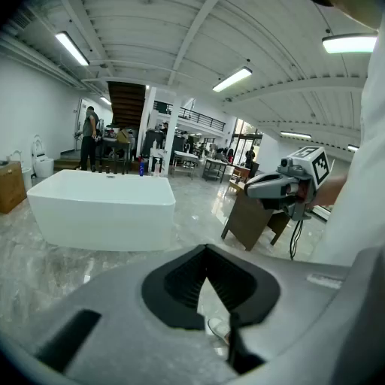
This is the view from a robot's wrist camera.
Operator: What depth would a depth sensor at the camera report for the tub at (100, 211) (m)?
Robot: Around 0.8 m.
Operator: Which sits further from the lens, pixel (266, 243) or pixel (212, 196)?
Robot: It's pixel (212, 196).
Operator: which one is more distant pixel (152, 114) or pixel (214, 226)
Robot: Pixel (152, 114) is the farther one.
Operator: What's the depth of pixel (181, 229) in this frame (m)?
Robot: 1.6 m.
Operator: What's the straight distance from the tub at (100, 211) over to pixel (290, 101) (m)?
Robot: It's about 4.0 m.
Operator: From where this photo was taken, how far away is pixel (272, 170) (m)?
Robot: 5.3 m or so.
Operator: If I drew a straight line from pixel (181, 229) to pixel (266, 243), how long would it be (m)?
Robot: About 1.3 m, straight-line.
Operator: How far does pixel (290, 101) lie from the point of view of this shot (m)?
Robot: Depth: 1.7 m.
